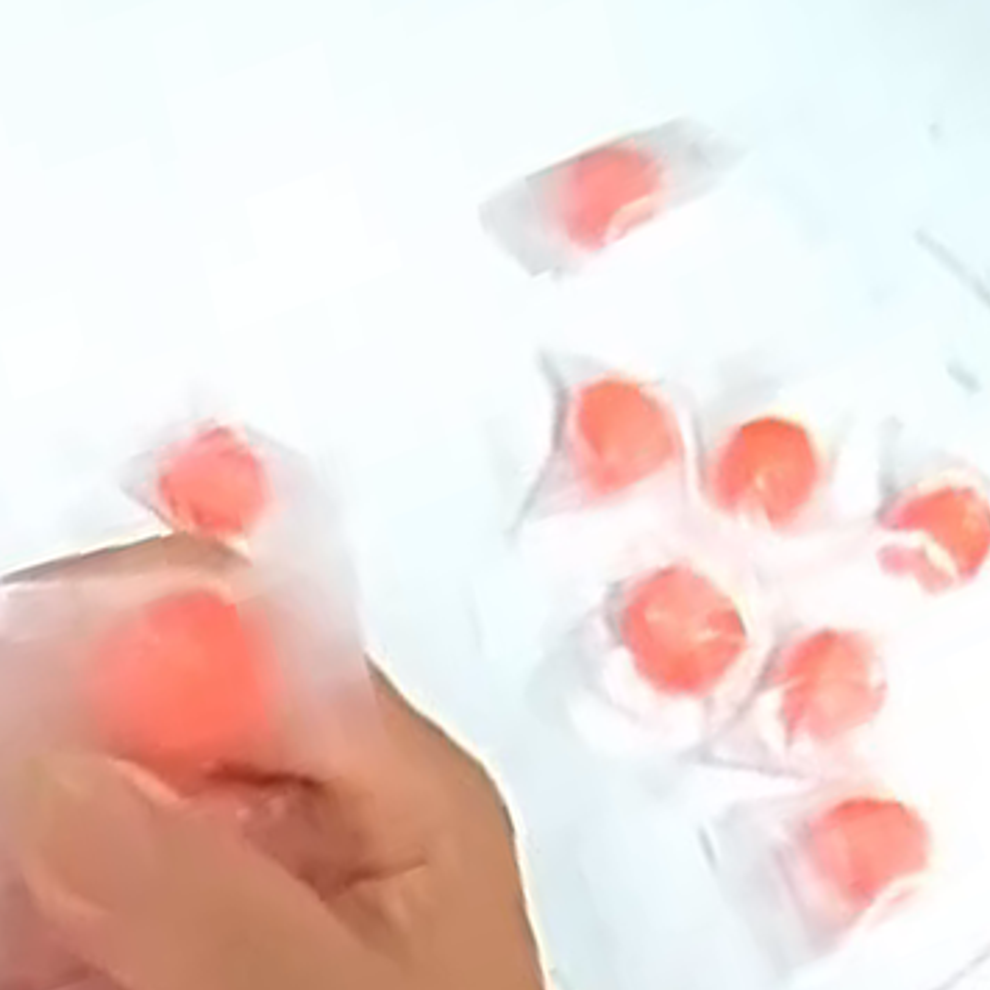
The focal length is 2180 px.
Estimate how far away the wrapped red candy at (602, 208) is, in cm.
45.8
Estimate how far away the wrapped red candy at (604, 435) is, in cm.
43.0
